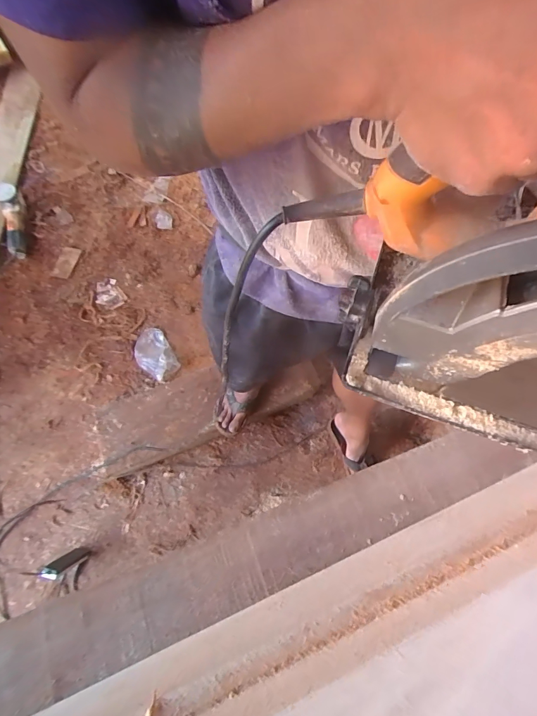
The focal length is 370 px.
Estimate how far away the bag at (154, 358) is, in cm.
130.4
